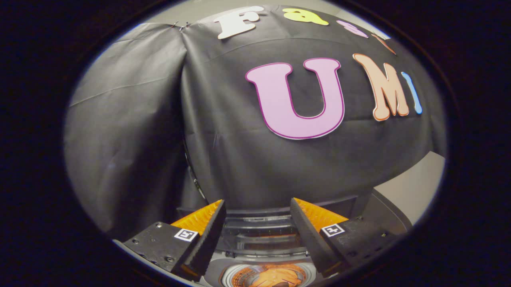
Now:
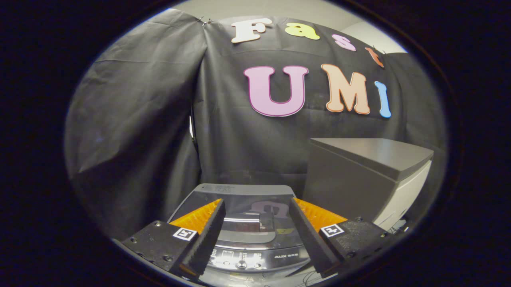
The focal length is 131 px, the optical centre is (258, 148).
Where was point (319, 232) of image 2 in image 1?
on the gripper
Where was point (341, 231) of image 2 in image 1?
on the gripper
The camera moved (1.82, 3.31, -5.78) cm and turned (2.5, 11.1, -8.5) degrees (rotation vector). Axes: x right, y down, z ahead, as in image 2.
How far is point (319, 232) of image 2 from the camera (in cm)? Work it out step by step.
Same point in image 1: it moves with the camera, so can't triangulate
Depth ≈ 6.8 cm
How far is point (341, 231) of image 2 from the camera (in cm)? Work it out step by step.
Same point in image 1: it moves with the camera, so can't triangulate
Depth ≈ 5.9 cm
